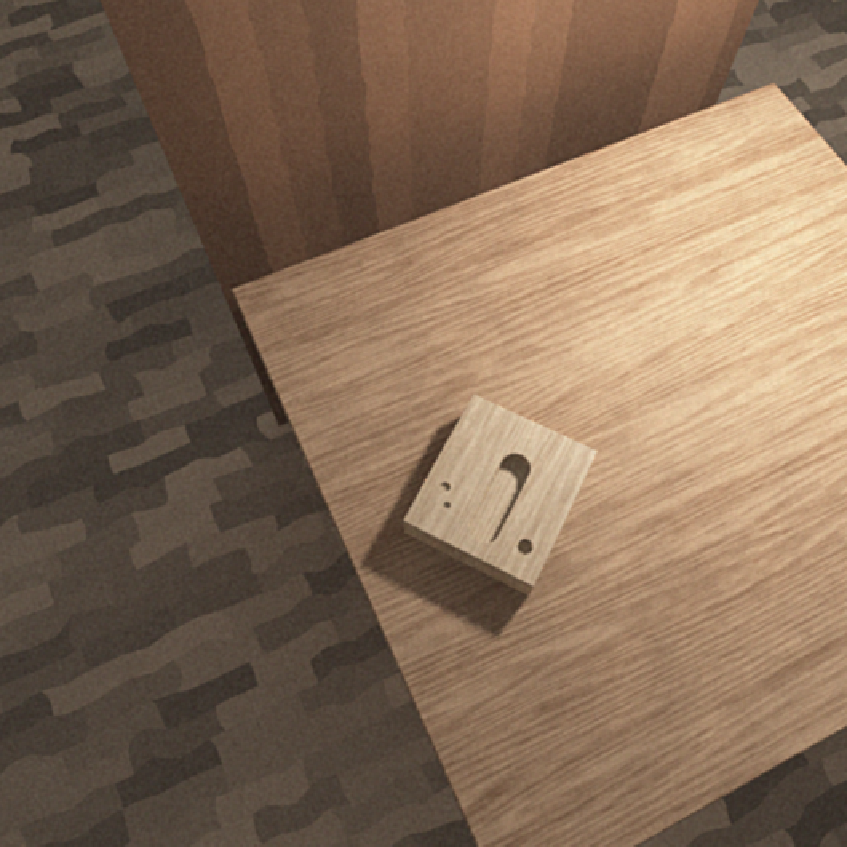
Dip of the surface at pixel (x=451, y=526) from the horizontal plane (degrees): 0
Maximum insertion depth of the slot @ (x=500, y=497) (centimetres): 2
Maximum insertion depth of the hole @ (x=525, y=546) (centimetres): 1
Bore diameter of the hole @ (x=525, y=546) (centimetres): 2
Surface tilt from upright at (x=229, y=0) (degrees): 0
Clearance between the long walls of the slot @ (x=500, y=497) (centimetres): 3
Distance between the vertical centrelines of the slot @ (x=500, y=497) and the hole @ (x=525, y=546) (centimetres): 6
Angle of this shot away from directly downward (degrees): 24
